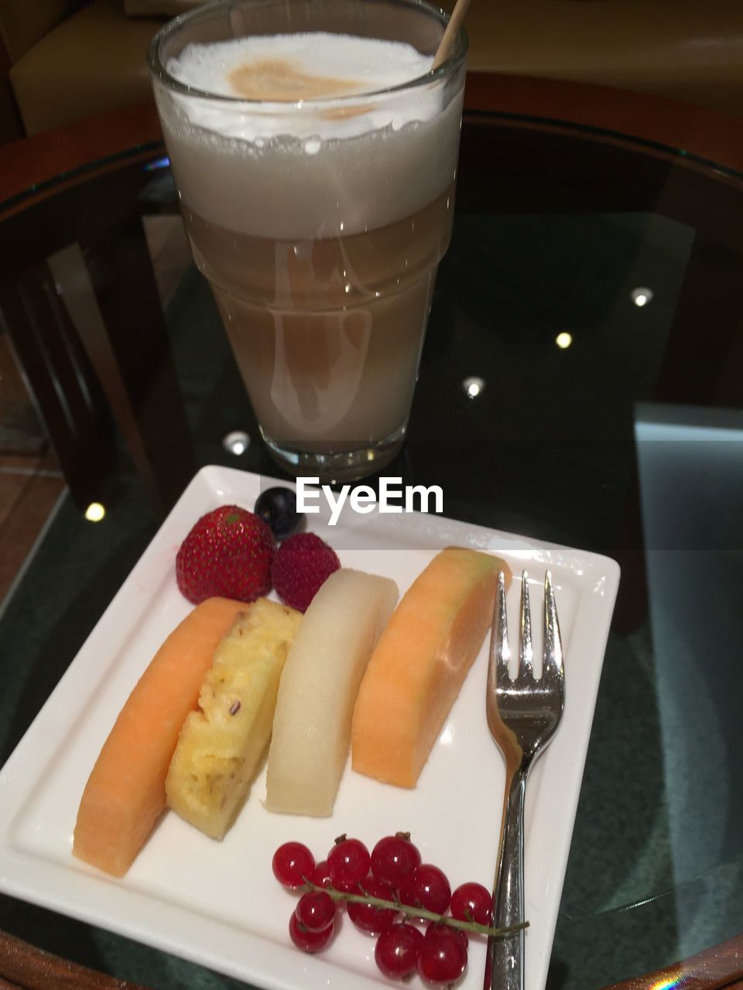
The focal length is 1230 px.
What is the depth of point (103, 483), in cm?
43.2
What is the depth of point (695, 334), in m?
0.464
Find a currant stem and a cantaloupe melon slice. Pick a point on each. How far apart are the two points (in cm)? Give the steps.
Currant stem: pixel (415, 912), depth ≈ 28.3 cm
Cantaloupe melon slice: pixel (148, 742), depth ≈ 31.0 cm
Gap across the image ≈ 7.4 cm
Depth gap = 31.0 - 28.3 = 2.7 cm
Total distance = sqrt(gap across the image^2 + depth gap^2) = sqrt(7.4^2 + 2.7^2) = 7.9 cm
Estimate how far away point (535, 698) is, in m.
0.328
